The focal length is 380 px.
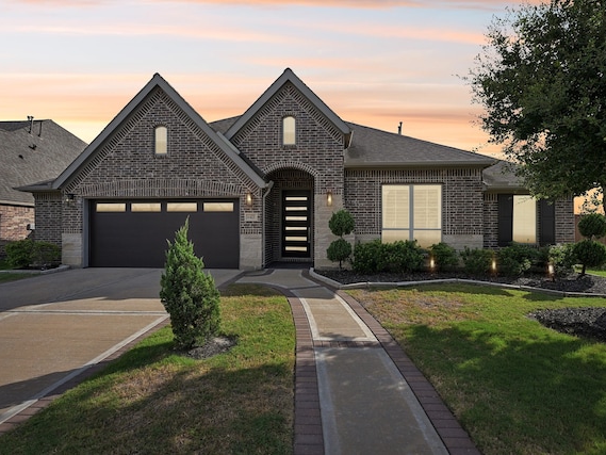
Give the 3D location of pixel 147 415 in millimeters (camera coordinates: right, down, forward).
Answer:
(-1575, 1898, 3851)

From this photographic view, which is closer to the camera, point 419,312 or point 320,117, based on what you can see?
point 419,312

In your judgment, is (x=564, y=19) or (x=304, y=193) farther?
(x=304, y=193)

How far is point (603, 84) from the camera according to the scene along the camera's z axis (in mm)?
6556

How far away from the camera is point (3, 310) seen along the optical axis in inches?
338

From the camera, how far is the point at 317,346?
19.6 feet

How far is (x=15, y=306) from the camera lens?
898cm

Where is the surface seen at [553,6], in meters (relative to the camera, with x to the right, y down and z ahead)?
(5.11, -4.51, 7.73)

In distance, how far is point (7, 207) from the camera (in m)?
20.5

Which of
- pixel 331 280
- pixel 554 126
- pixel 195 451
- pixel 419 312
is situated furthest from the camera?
pixel 331 280

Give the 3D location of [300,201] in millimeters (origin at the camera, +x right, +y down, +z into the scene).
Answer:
(-98, -1158, 17141)

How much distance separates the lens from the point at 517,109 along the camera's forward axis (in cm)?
842

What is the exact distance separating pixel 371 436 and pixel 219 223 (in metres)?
12.2

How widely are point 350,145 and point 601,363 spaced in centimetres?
1264

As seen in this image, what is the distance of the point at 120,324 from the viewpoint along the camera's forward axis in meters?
7.39

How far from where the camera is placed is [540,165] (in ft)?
24.9

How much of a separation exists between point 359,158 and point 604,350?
10.2 m

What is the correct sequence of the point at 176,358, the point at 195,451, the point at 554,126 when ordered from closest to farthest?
the point at 195,451
the point at 176,358
the point at 554,126

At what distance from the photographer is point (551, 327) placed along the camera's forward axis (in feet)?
23.8

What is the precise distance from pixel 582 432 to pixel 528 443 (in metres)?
0.66

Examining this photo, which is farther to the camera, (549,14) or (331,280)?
(331,280)

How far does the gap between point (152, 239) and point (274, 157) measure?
5.89 meters

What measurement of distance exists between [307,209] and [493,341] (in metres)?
11.6
